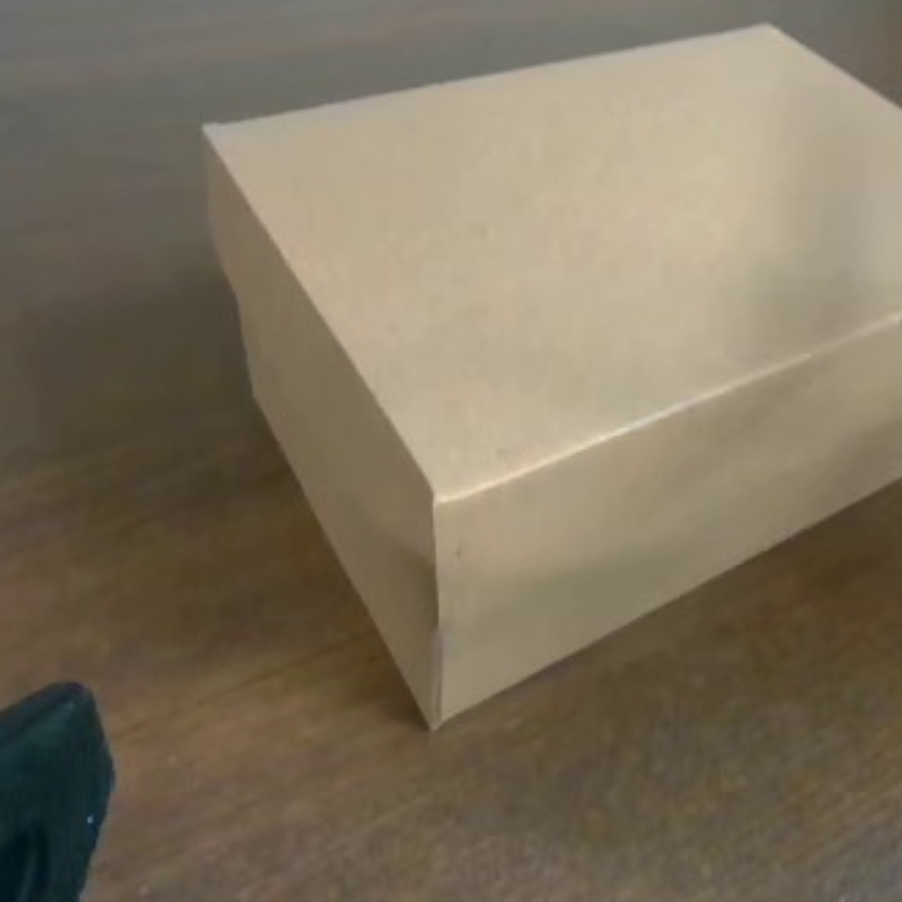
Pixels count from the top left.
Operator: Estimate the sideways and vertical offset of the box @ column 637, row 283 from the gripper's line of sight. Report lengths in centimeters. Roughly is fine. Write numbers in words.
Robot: right by two centimetres and up by one centimetre
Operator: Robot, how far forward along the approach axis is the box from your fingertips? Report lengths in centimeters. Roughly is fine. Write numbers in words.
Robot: twelve centimetres
